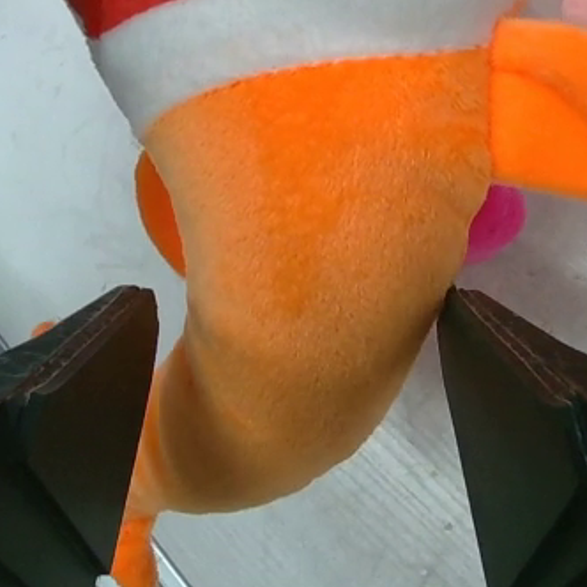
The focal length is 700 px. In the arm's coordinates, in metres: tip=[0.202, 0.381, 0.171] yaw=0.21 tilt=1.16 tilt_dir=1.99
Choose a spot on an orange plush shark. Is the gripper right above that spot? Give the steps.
Orange plush shark: pixel (319, 66)
Going straight down, the gripper lands at: (283, 293)
Offset right in the picture ≈ 0.023 m
Offset up in the picture ≈ 0.034 m
Picture right, in the arm's axes = (cos(yaw), sin(yaw)) = (cos(0.21), sin(0.21)) = (0.978, 0.208)
Picture up, in the arm's axes = (-sin(yaw), cos(yaw)) = (-0.208, 0.978)
Move = offset right * picture right + offset up * picture up = 0.023 * (0.978, 0.208) + 0.034 * (-0.208, 0.978) = (0.015, 0.038) m
New position = tip + move = (0.202, 0.381) + (0.015, 0.038) = (0.217, 0.419) m
Distance to move = sqrt(0.015^2 + 0.038^2) = 0.041 m
Lined up (within 0.02 m)? 0.041 >= 0.02, so no
